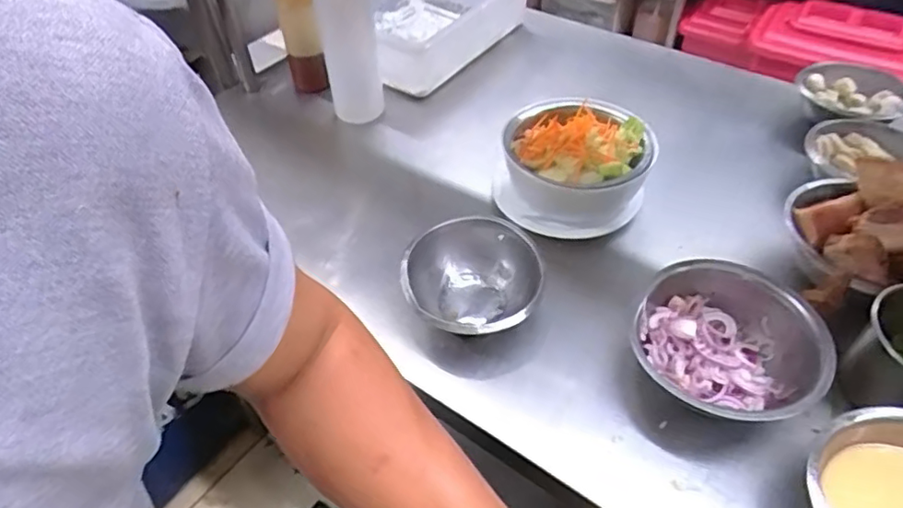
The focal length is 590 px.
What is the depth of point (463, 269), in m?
0.597
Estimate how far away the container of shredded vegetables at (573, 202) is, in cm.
73.6
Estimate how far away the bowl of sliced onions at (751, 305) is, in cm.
56.2
